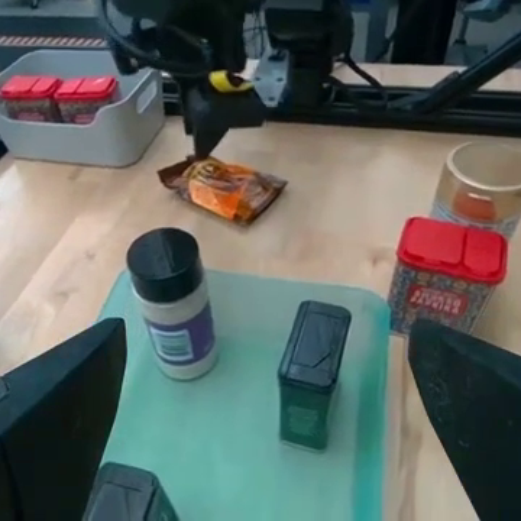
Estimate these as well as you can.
Query: If someone said the camera shows the dark-lidded jar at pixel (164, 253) on the gripper's right, would you agree or disagree?
Result: Disagree
Query: Using a depth slice that isolates whichever of the packet at pixel (227, 188) and the dark-lidded jar is nearer, would the slice contain the dark-lidded jar?
Result: Yes
Query: As a diptych made by cutting this image in two, which panel omits the dark-lidded jar, left or right?
Result: Right
Query: Rebuilding this photo as paper cutout layers, should the packet at pixel (227, 188) be placed in front of the dark-lidded jar?
Result: No
